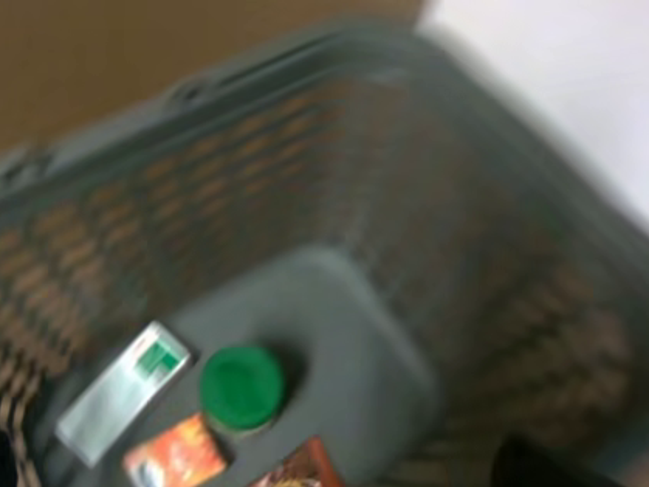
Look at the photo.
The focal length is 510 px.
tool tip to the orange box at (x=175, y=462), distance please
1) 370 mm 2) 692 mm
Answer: 1) 370 mm
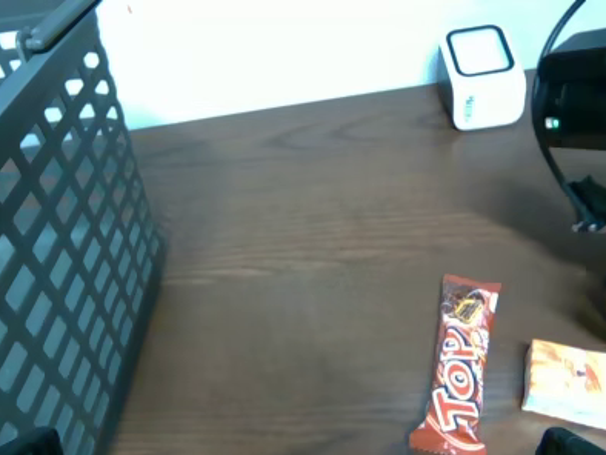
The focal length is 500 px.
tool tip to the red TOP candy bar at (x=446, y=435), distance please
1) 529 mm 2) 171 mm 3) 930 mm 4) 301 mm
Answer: 4) 301 mm
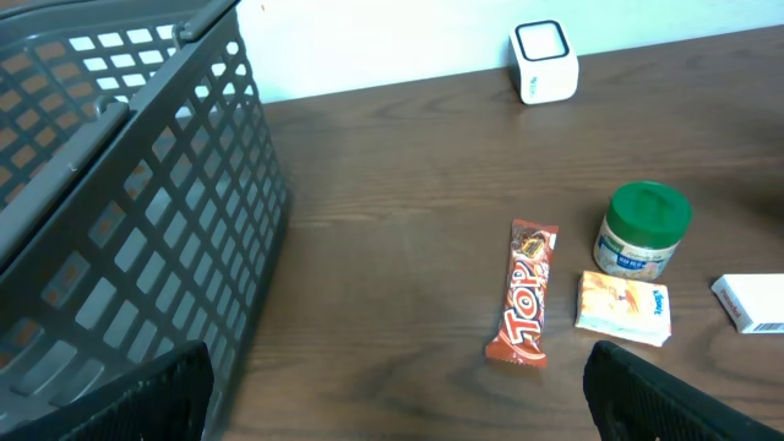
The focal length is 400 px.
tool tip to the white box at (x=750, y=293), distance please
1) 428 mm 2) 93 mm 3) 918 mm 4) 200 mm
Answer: 1) 428 mm
